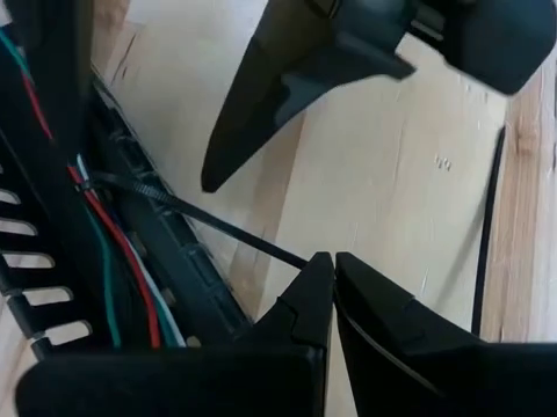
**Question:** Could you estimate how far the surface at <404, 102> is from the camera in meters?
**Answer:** 0.168 m

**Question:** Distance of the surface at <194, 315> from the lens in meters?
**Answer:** 0.144 m

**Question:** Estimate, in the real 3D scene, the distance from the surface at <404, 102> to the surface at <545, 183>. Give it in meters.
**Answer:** 0.074 m

